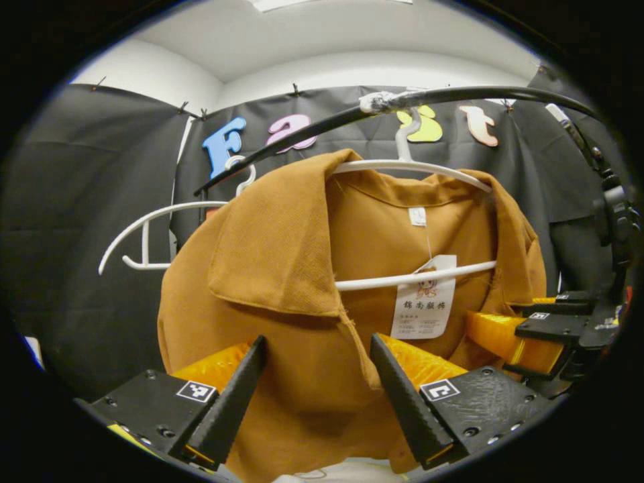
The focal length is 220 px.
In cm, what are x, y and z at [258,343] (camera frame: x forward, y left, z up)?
(10.5, 3.6, -6.4)

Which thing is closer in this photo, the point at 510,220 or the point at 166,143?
the point at 510,220

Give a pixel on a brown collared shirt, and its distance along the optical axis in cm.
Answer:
[294,268], 10.1 cm

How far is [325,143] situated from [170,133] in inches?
28.89

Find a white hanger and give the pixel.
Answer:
[415,167]

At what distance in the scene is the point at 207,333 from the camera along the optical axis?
0.105m

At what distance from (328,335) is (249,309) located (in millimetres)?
48

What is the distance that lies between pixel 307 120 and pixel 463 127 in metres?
0.642

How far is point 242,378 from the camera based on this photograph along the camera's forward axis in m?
0.078

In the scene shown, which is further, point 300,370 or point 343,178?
point 343,178

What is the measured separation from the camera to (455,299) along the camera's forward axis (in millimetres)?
136

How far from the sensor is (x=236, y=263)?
108mm

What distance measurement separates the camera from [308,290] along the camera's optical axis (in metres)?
0.099

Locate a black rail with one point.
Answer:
[469,93]

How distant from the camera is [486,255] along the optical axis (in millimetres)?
138

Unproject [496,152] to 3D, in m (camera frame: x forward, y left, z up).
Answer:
(0.569, -0.684, 0.407)

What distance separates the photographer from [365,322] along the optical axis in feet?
0.443

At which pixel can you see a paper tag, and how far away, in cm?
(425, 302), 13.4 cm

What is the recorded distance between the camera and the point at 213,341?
4.13 inches

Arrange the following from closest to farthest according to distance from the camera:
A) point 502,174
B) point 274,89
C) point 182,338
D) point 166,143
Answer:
point 182,338, point 502,174, point 166,143, point 274,89

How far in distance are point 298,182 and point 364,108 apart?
4.08 inches
